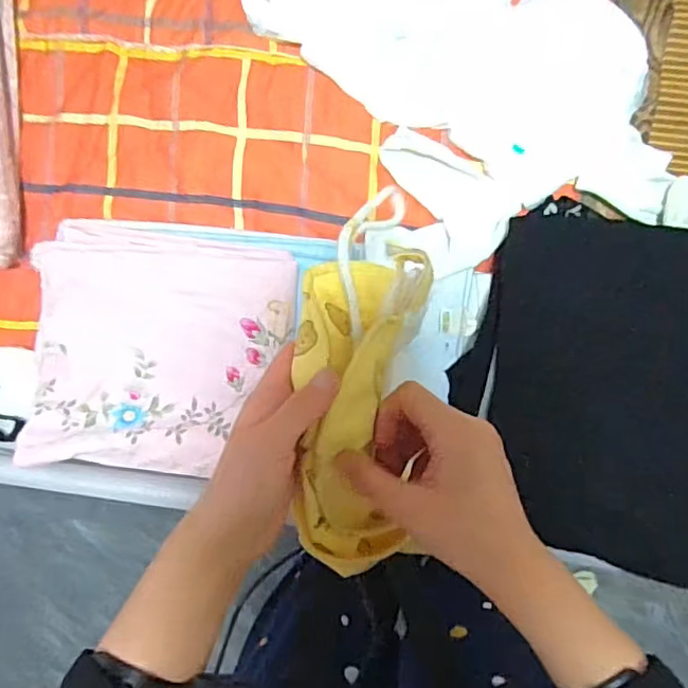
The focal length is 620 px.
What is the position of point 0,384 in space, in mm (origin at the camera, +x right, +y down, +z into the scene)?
(-396, 47, 718)

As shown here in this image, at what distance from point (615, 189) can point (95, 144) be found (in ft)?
1.849

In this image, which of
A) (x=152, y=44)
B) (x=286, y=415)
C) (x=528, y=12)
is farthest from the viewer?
(x=152, y=44)

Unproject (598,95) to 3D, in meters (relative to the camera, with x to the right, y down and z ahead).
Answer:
(0.253, -0.247, 0.619)

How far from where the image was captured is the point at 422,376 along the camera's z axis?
0.659m

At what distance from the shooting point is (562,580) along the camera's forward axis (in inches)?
12.46

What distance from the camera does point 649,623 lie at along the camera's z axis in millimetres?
1229

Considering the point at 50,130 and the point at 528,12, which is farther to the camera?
the point at 50,130

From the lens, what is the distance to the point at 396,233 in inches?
25.88

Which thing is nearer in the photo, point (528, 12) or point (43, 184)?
point (528, 12)

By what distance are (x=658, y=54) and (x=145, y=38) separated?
1.781ft

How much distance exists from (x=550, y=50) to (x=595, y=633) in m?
0.541

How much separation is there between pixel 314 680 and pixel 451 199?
18.61 inches

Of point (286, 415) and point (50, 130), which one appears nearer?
point (286, 415)

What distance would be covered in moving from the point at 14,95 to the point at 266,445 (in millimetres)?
584

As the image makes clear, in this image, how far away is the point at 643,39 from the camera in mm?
612

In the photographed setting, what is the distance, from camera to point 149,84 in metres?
0.686

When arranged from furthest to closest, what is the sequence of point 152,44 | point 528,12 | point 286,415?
point 152,44 > point 528,12 > point 286,415

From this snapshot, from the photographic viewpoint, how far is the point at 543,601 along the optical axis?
12.37 inches

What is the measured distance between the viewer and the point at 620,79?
61.7 centimetres

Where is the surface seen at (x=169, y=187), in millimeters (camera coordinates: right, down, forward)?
(-195, -175, 697)

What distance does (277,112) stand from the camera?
2.206 feet
